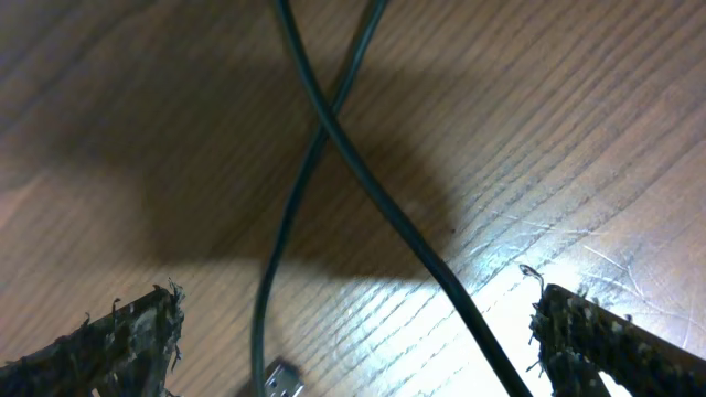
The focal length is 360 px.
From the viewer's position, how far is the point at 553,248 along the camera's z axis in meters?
0.13

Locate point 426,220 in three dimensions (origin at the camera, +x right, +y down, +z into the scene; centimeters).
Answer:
(2.8, 0.8, 13.1)

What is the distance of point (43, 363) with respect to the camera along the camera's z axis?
0.06 metres

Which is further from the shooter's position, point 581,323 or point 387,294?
point 387,294

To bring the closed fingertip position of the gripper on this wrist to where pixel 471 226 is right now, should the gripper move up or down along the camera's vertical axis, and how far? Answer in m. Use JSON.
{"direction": "up", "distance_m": 0.024}

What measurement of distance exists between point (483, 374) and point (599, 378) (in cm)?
7.9

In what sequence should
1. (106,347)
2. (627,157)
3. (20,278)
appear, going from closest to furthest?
1. (106,347)
2. (627,157)
3. (20,278)

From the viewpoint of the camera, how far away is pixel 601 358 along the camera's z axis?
6.5 centimetres

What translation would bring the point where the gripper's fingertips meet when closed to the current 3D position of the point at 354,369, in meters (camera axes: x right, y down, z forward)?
(0.002, 0.033, 0.045)

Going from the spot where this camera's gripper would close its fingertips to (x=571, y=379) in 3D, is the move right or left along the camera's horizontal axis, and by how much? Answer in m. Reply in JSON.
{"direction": "right", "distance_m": 0.046}

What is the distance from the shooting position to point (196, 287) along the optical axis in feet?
0.46

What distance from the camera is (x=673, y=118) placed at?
12.1cm

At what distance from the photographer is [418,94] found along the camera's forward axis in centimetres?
12.7

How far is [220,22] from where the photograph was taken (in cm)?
12.9

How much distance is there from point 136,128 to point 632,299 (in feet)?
0.64

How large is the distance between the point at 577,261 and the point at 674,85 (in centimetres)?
6.8

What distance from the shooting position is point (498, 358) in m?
0.13

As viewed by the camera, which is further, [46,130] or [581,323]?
[46,130]

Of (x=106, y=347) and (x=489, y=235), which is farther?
(x=489, y=235)

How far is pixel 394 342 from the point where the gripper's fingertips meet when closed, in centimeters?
5.0

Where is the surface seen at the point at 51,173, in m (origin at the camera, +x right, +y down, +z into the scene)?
(-0.118, -0.009, 0.140)

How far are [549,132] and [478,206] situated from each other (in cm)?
3.5

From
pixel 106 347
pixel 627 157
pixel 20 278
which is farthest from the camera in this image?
pixel 20 278

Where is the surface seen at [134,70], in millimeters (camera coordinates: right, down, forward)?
(-81, -48, 133)

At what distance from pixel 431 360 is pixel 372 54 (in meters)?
0.12

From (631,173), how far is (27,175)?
22.7cm

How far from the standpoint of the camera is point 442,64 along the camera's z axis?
12.5 centimetres
